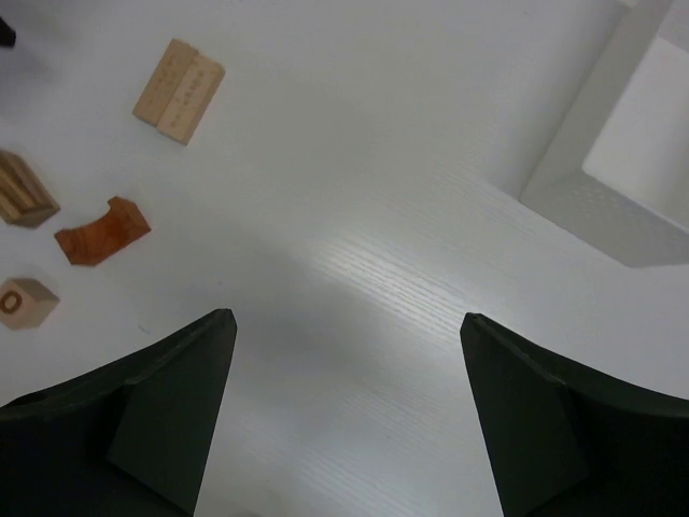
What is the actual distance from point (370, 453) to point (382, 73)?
13.00 inches

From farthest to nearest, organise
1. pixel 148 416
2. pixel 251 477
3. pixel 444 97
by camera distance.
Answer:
pixel 444 97 > pixel 251 477 > pixel 148 416

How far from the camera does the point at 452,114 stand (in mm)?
375

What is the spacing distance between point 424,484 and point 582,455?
12.65 inches

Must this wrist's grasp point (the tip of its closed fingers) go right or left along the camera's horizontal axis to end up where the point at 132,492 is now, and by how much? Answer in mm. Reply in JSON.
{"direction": "left", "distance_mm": 41}

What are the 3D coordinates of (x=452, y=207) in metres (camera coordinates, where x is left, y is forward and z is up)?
(-0.088, 0.370, 0.049)

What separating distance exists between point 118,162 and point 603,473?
406 millimetres

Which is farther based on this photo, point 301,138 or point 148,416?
point 301,138

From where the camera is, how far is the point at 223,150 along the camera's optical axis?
36.9 centimetres

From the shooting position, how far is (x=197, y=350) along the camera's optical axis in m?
0.12

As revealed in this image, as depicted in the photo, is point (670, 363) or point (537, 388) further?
point (670, 363)

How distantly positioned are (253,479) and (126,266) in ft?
0.69

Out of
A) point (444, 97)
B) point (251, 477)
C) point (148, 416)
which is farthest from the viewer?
point (444, 97)

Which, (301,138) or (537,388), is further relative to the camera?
(301,138)

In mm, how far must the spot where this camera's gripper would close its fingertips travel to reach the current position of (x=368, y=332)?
217

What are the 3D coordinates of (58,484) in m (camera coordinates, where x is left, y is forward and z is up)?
(0.044, 0.063, -0.033)

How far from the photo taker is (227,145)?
36.9cm

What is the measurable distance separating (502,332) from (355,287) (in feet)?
0.81

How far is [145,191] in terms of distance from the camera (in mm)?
366

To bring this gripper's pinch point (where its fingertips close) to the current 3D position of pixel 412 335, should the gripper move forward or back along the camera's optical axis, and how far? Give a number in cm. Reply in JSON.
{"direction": "forward", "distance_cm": 21.3}

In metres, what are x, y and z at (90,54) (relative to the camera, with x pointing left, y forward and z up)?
(0.232, 0.372, 0.186)

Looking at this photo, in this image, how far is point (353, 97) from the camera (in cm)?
37.4

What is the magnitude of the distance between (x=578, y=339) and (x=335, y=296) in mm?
214

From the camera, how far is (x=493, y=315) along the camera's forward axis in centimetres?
36.5

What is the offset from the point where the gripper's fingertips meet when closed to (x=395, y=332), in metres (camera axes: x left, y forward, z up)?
(-0.040, 0.213, -0.037)

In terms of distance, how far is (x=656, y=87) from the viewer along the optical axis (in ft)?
1.24

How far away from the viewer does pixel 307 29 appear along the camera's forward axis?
37.7cm
